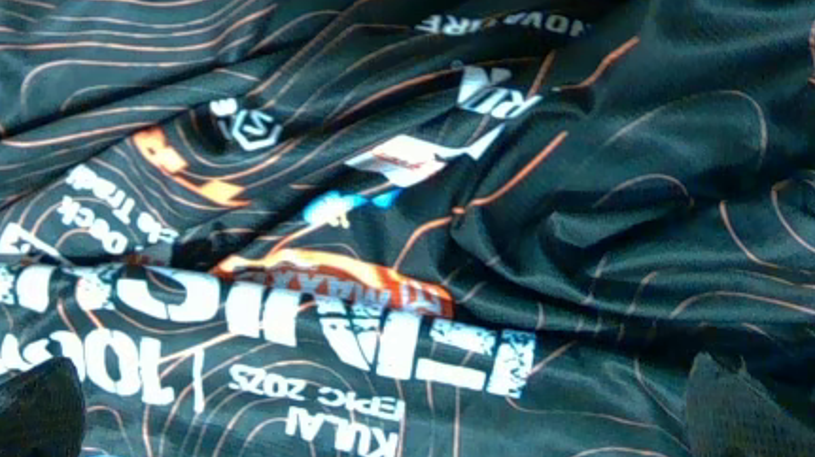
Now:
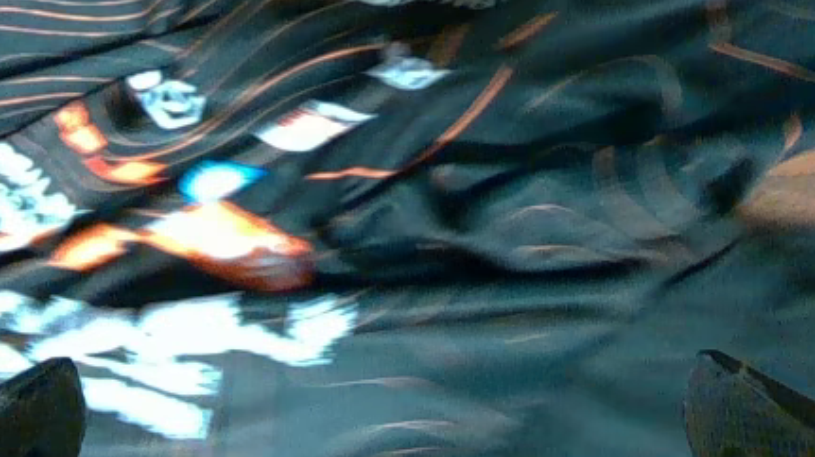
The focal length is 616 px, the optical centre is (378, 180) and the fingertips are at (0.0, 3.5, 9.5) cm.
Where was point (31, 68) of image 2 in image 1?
[109, 100]
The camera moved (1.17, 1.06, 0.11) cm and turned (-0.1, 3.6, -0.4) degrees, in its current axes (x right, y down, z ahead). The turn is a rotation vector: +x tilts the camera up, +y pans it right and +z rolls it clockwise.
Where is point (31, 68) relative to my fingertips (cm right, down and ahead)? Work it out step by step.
Same point in image 1: (109, 100)
Lens distortion: small
Corrected for the turn = (109, 100) rotated by (0.1, -3.6, 0.4) degrees = (62, 94)
Disparity in x = 62 - 31 = 31 px
Pixels from centre = 62 - 378 = -316 px
Depth = (focal length * move right - pixels from centre * move ahead) / disparity = (616 * 1.17 - (-316) * 0.11) / 31 = (720.72 - (-34.76)) / 31 = 755.48 / 31 = 24.4 cm
Right of the camera ≈ -13.9 cm
Down from the camera ≈ -4.5 cm
From the fingertips = (right, down, depth) - fingertips = (-13.9, -4.5, 24.4) - (0.0, 3.5, 9.5) = (-13.9, -8.0, 14.9) cm
Between the fingers? no
